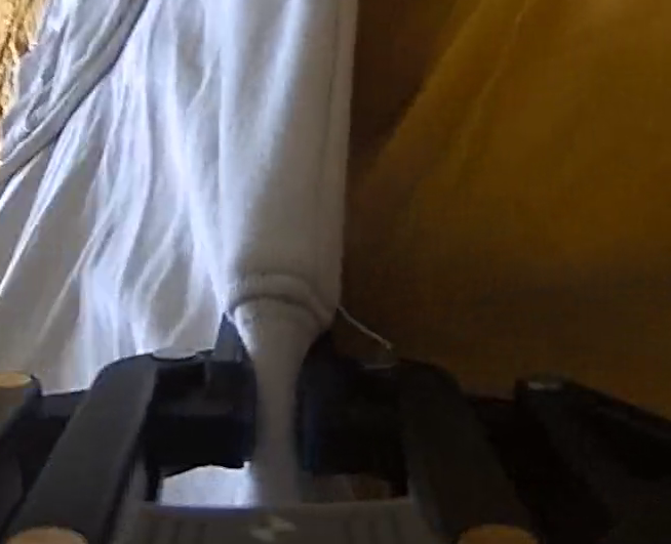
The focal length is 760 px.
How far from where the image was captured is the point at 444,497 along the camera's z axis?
6.8 cm

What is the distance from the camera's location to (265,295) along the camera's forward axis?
11.7 cm

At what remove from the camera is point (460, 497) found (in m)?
0.068

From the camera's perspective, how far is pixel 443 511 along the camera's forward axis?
0.216 ft

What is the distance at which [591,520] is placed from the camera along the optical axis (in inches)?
2.66
